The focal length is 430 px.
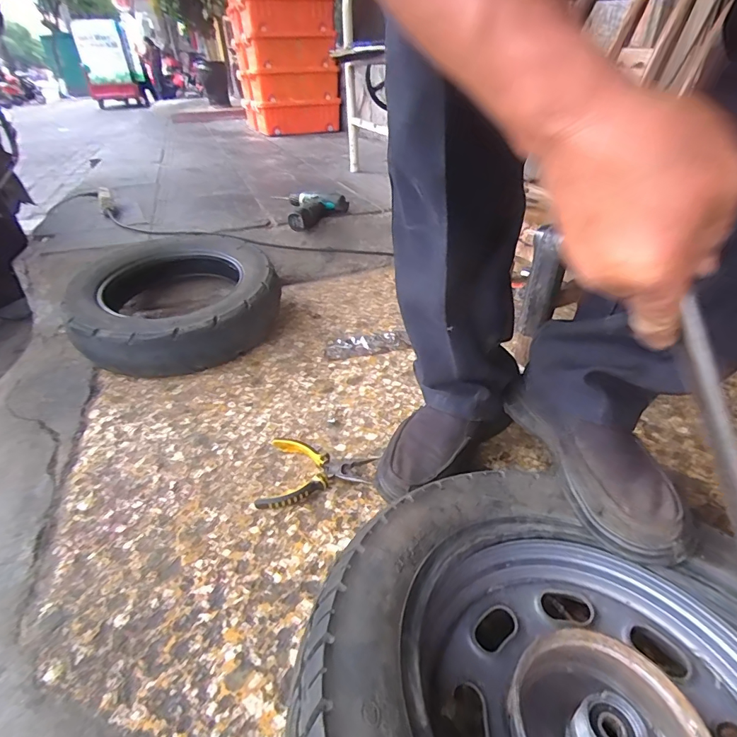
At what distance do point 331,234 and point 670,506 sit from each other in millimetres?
986

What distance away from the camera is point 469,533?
0.373 meters

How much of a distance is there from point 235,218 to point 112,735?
108.4 cm

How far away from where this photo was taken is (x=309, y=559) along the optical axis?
0.463m

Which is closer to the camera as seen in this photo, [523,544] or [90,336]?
[523,544]

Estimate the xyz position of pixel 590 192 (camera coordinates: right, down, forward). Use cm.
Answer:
(10.6, -8.4, 20.2)

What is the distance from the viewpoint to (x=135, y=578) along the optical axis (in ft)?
1.491

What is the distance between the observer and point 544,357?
17.37 inches

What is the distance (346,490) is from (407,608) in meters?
0.240

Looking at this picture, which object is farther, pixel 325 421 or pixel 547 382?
pixel 325 421

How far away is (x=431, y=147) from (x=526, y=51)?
141 millimetres

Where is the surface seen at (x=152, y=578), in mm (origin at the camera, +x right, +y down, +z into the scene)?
(-229, 223, 452)

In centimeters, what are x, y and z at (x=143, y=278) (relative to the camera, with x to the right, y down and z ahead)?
(-47.5, -19.0, 89.8)

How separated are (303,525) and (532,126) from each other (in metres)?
0.447

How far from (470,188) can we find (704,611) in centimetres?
39.0

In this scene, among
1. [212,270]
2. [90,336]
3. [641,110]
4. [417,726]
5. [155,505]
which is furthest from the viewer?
[212,270]

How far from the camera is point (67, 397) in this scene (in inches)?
28.52

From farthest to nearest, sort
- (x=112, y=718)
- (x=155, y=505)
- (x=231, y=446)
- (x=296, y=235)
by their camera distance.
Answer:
(x=296, y=235) → (x=231, y=446) → (x=155, y=505) → (x=112, y=718)

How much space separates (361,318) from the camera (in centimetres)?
89.2

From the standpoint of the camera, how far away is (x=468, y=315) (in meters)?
0.439

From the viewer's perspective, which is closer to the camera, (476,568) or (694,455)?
(476,568)

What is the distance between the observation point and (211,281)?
1003 mm

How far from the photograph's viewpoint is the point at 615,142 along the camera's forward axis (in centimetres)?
18.9
